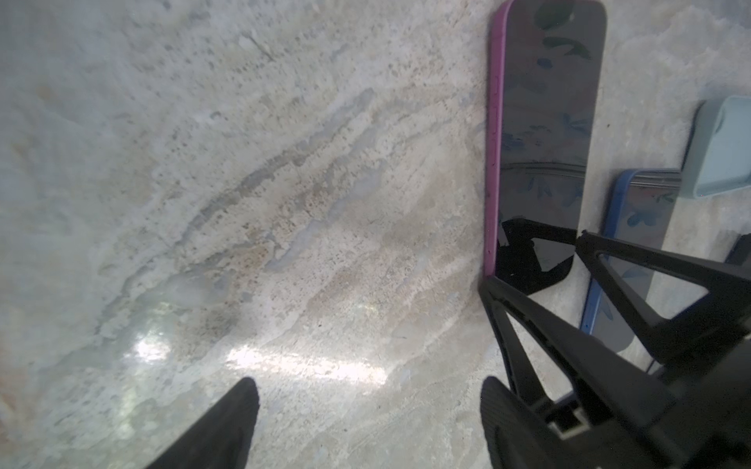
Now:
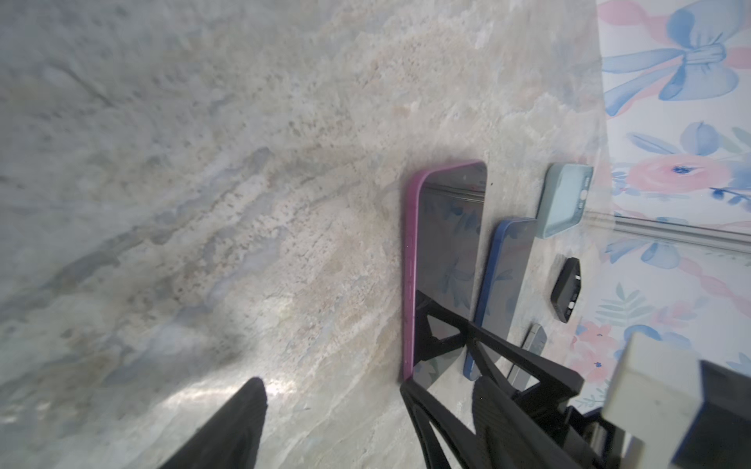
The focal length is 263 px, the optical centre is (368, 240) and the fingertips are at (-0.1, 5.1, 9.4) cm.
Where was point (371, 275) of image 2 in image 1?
[463, 216]
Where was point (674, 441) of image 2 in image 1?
out of view
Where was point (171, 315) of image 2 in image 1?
[305, 224]
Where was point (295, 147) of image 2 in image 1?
[393, 87]
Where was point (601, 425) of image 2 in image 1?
out of view
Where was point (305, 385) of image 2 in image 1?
[402, 313]
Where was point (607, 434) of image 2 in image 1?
out of view
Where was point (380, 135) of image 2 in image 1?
[471, 72]
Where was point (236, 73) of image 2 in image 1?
[349, 26]
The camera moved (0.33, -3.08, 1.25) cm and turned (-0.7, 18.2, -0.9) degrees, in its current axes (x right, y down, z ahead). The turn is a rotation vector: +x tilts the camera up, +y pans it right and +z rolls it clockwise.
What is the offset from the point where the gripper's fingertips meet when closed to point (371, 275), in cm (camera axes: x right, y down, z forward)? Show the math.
Match in image 1: (463, 216)
Lens distortion: small
Corrected for the turn = (463, 216) rotated by (0.7, -18.2, 0.9) degrees = (376, 215)
Disparity in y = 215 − 275 = -60 px
Pixels from centre = 215 − 240 = -25 px
Depth = (focal length × move down − pixels from centre × move ahead) / disparity = (263 × (-3.08) − (-25) × 1.25) / (-60) = (-810.04 − (-31.25)) / (-60) = -778.79 / (-60) = 13.0 cm
Right of the camera = (x − centre x) × depth / focal length = (371 − 368) × 13.0 / 263 = 0.1 cm
Down from the camera = (y − centre y) × depth / focal length = (275 − 240) × 13.0 / 263 = 1.7 cm
Offset = (right, down, depth) − fingertips = (0.1, 1.7, 13.0) − (-0.1, 5.1, 9.4) = (0.2, -3.4, 3.6) cm
Between the fingers? no
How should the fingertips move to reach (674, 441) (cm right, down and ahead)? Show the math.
Match in image 1: out of view, so can't triangulate
Depth by eye ≈ 9.4 cm
Right of the camera ≈ 11.1 cm
Down from the camera ≈ 6.7 cm
Offset = (right, down, depth) − fingertips = (11.1, 6.7, 9.4) − (-0.1, 5.1, 9.4) = (11.2, 1.6, 0.0) cm
Between the fingers? no
